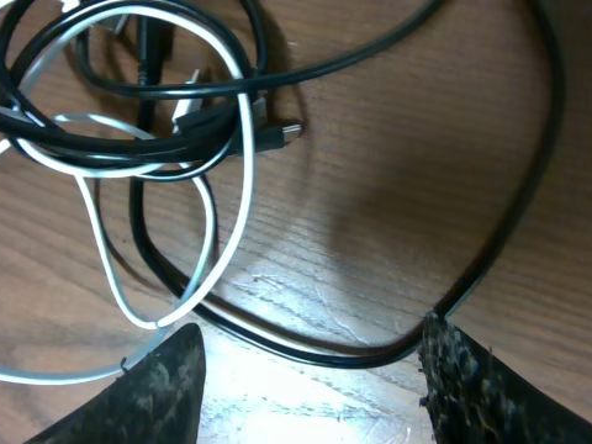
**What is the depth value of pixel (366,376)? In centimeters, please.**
It's 15.2 centimeters away.

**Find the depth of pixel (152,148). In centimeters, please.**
12.9 centimeters or so.

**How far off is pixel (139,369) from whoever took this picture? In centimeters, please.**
Pixel (139,369) sits about 7.2 centimeters away.

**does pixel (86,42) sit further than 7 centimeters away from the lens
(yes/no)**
Yes

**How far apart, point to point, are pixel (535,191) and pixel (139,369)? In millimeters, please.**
134 millimeters or so.

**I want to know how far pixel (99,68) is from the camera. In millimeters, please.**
The depth is 173 millimeters.

